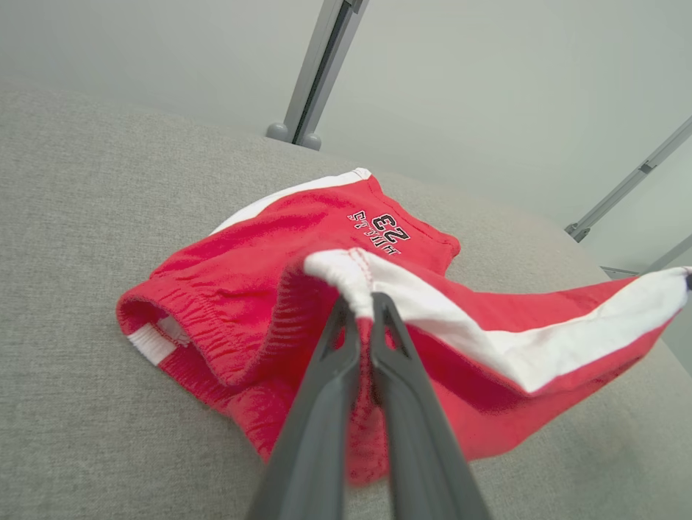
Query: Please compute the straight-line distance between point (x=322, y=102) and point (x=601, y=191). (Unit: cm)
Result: Around 97.7 cm.
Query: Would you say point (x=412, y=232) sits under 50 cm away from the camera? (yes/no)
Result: Yes.
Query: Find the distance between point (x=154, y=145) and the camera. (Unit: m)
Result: Around 0.331 m.
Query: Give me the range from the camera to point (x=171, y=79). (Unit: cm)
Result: Around 64.4 cm.
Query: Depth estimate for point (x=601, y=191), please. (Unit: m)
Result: Around 1.130 m.
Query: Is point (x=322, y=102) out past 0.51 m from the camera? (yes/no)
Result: Yes.
